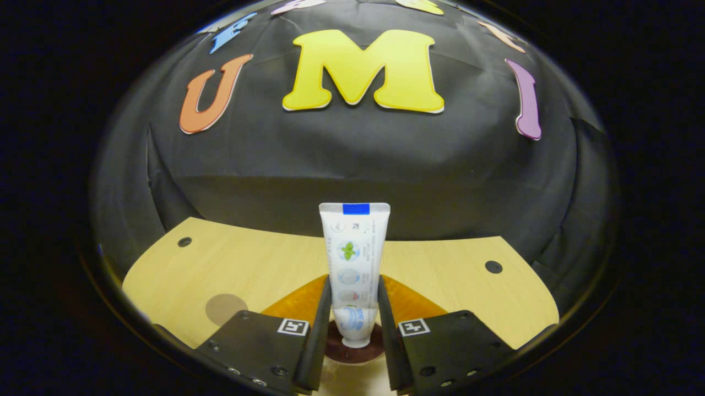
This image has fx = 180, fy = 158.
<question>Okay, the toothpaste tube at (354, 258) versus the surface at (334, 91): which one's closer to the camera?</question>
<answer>the toothpaste tube at (354, 258)</answer>
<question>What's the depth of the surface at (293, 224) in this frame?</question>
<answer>467 mm</answer>
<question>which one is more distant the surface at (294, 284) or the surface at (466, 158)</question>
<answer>the surface at (466, 158)</answer>
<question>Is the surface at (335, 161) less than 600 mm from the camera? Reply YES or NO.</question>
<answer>YES</answer>
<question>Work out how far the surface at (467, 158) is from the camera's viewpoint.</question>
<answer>345 mm</answer>
